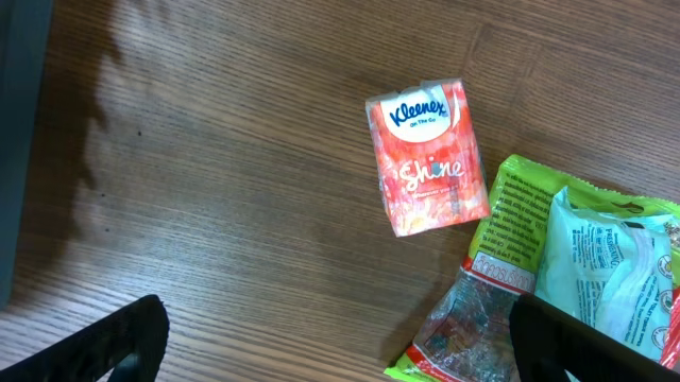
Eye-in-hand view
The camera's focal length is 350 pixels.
In the real scene, the surface at <173, 58> and the surface at <233, 83> are separated by 3.5 cm, point to point.
The actual distance between the surface at <294, 132> and the surface at <244, 157> is close to 3.4 cm.
Relative to the camera, the surface at <244, 157> sits at a depth of 20.7 cm.
From where the picture was taken, the surface at <82, 99> is about 19.7 cm away.
The z-distance from the camera to the surface at <294, 132> is 20.4 cm.
